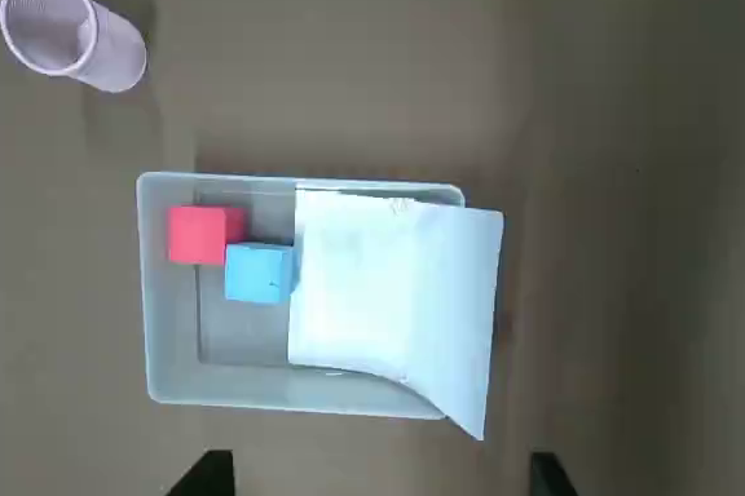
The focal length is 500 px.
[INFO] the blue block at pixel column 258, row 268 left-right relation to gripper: left
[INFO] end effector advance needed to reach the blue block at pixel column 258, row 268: 0.394 m
